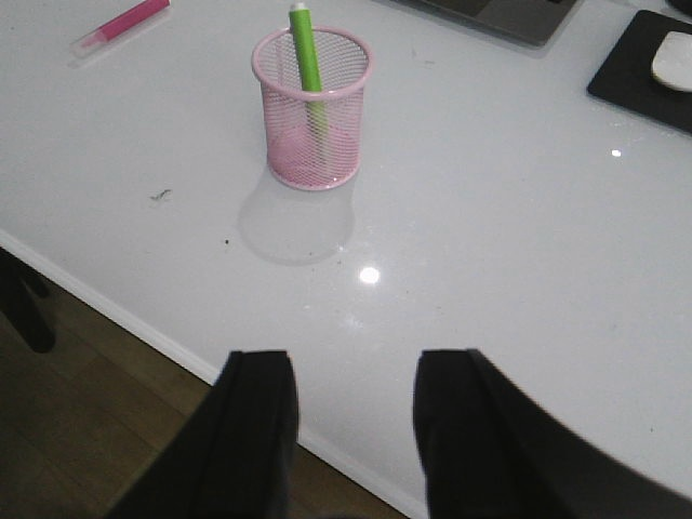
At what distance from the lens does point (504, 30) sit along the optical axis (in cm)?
60.3

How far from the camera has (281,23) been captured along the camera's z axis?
2.000 feet

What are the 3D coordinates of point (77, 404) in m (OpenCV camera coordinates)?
(-0.529, 0.315, 1.071)

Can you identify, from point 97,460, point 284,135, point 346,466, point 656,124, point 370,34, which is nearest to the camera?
point 346,466

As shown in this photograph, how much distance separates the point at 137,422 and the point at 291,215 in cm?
80.7

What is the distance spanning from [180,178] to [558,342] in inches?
12.77

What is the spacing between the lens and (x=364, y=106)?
52.4 centimetres

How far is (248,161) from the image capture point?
47.1cm

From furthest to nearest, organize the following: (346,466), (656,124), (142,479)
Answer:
(656,124) → (346,466) → (142,479)

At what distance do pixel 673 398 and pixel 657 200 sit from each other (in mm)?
186

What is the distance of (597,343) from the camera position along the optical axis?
37.5 cm

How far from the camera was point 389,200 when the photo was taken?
449mm

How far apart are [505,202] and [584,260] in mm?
78

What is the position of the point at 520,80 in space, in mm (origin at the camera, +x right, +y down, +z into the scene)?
(186, -174, 561)

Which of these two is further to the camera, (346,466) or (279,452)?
(346,466)

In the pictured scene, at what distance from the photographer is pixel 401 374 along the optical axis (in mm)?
354

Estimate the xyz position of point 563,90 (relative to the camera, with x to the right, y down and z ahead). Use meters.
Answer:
(0.228, -0.162, 0.553)

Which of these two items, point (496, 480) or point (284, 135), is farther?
point (284, 135)

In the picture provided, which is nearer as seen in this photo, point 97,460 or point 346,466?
point 346,466

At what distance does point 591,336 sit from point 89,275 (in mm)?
363

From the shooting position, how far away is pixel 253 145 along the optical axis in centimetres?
48.4

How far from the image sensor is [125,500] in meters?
0.072

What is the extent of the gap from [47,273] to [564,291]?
38.3 cm
